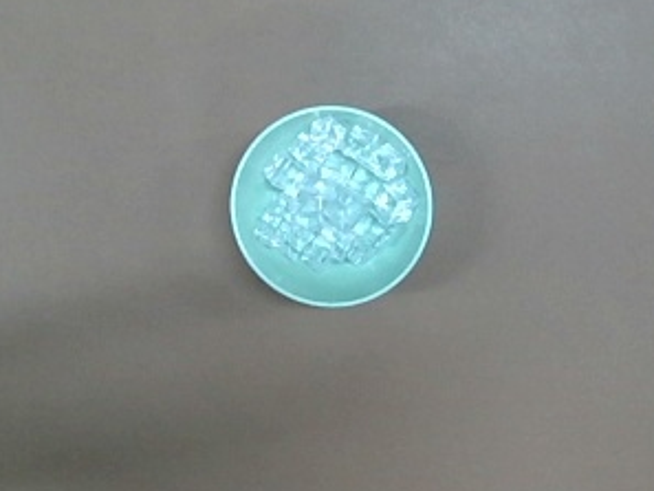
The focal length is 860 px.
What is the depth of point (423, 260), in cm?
62.6
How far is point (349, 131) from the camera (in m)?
0.579
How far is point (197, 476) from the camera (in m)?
0.652
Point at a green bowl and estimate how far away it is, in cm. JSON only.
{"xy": [333, 285], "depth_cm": 59.7}
